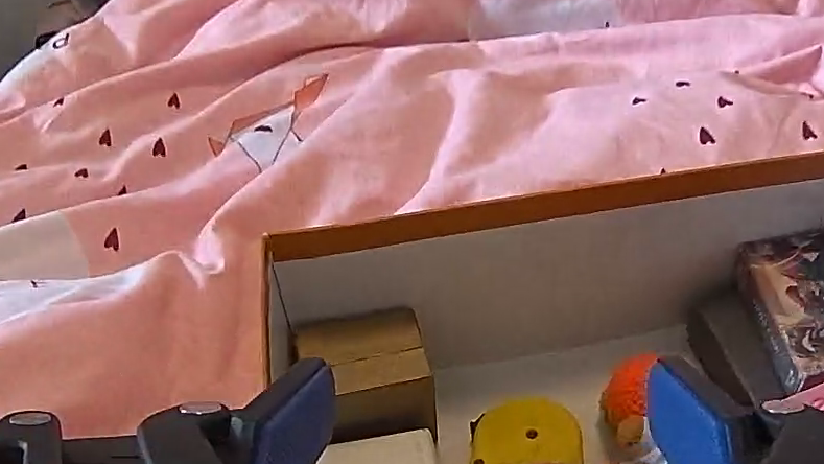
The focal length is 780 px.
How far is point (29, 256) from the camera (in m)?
0.420
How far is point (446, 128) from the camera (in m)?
0.552
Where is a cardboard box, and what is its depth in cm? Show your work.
Location: (375, 354)
Edge pixels: (355, 316), (375, 436)
Apparent size = sqrt((375 - 355)**2 + (436 - 316)**2) = 122 px
True size ~ 5.8 cm
Distance from the camera = focal length * true size / apparent size = 780 * 5.8 / 122 = 37.1 cm
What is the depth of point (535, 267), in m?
0.379
